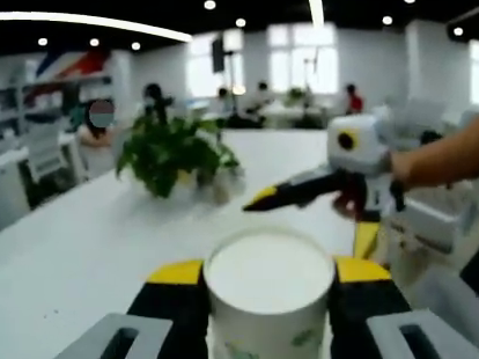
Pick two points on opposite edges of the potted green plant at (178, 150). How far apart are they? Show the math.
Actual size: about 21.3 cm
Opposite edges: (176, 183), (181, 117)
Apparent size = sqrt((181 - 176)^2 + (183 - 117)^2) = 66 px
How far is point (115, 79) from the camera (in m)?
5.381
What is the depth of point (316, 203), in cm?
77.6
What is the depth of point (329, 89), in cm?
529.8
